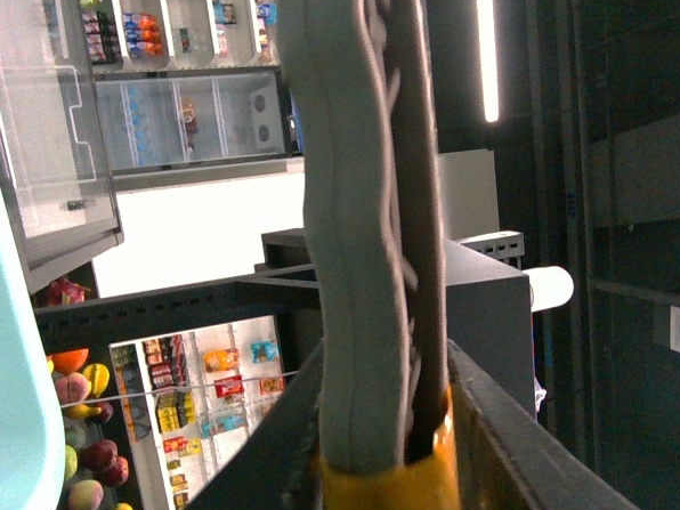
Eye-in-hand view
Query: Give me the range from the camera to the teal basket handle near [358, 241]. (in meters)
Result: about 0.064 m
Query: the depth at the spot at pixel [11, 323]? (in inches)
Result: about 7.6 in
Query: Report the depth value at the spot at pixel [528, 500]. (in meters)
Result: about 0.062 m
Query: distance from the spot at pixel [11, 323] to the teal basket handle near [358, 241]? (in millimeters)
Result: about 193 mm
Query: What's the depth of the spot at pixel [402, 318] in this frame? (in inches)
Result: about 2.6 in
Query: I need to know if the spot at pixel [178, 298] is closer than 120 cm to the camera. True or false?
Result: true
